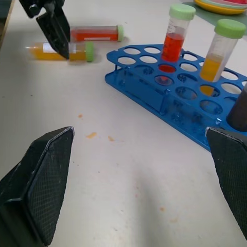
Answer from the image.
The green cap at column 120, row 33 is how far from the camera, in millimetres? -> About 435 millimeters from the camera.
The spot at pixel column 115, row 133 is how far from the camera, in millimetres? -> About 250 millimeters from the camera.
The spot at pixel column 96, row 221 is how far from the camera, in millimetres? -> About 172 millimeters from the camera.
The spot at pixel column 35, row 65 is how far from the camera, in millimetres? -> About 338 millimeters from the camera.
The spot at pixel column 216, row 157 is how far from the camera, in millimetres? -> About 92 millimeters from the camera.
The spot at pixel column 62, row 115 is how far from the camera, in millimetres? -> About 260 millimeters from the camera.
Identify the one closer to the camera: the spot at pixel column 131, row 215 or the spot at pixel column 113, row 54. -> The spot at pixel column 131, row 215, by the look of it.
